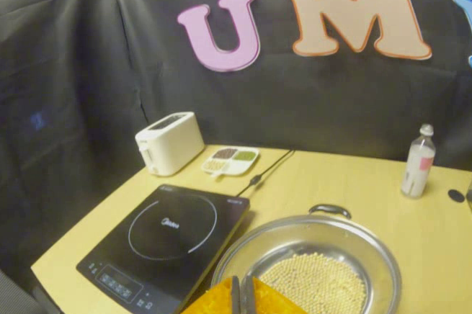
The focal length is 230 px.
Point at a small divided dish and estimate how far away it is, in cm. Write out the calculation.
Location: (228, 160)
Edges: (205, 161), (255, 161)
Size in pixels = 255 - 205 = 50 px
Physical size: about 16.6 cm
Depth = focal length * physical size / size in pixels = 230 * 16.6 / 50 = 76.4 cm
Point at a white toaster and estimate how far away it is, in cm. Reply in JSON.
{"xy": [169, 142], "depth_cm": 67.5}
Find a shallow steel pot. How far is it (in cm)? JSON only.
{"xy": [353, 258], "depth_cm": 35.2}
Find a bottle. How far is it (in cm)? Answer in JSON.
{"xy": [418, 162], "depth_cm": 41.1}
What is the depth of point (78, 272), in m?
0.42
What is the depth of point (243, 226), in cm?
50.7
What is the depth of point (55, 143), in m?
0.65
